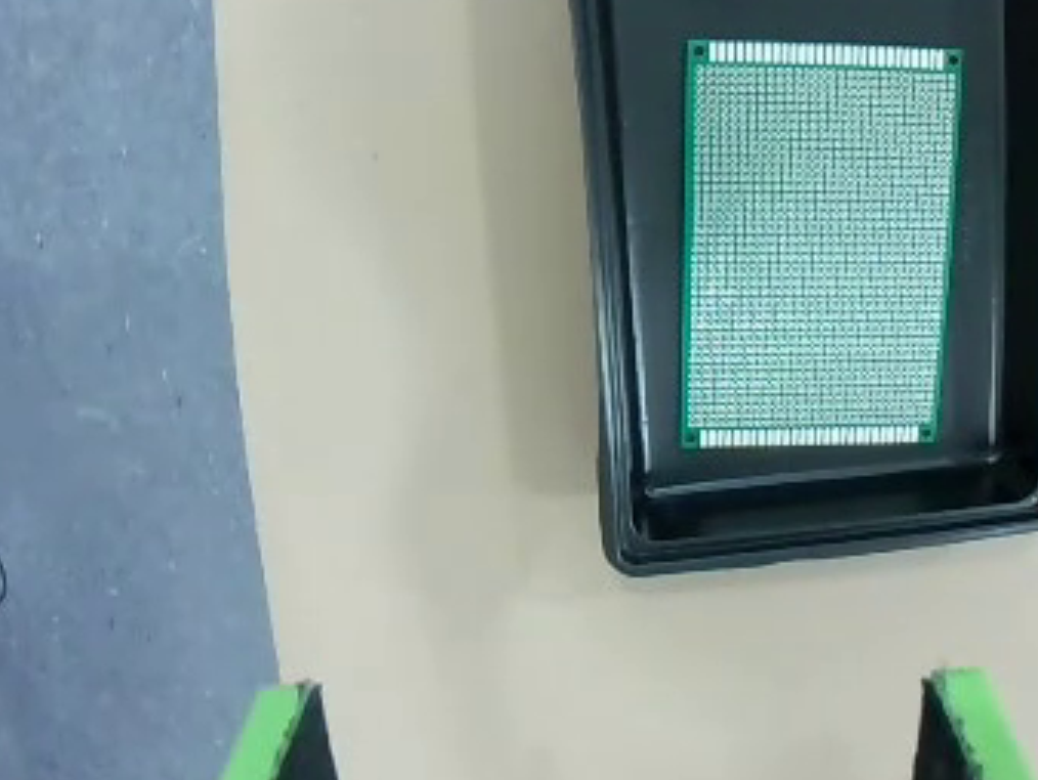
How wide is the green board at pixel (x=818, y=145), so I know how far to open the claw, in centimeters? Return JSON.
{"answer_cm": 8}
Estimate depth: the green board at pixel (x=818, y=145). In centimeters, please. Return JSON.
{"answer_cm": 31}
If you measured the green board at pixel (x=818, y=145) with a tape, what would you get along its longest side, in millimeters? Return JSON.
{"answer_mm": 119}
